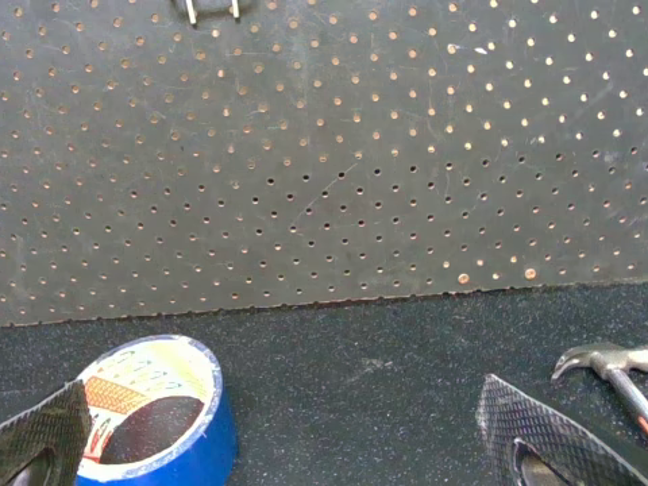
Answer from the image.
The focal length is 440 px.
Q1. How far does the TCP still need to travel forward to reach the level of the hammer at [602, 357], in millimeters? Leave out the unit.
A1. 131

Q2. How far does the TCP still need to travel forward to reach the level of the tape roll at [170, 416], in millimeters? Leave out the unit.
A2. 119

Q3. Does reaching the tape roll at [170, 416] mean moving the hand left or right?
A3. left

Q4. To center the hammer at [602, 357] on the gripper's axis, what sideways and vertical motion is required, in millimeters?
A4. right 189, down 109

